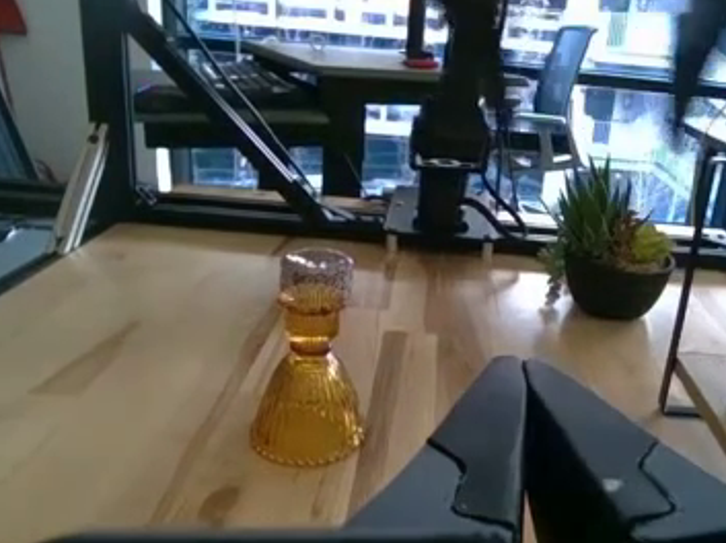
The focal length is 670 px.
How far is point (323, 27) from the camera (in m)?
3.25
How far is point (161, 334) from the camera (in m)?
0.51
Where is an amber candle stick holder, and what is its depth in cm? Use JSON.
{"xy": [305, 432], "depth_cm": 38.3}
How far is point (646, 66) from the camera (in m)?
3.44
